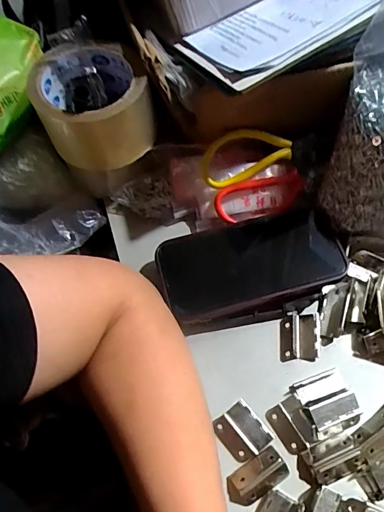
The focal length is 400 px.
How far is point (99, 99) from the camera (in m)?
0.310
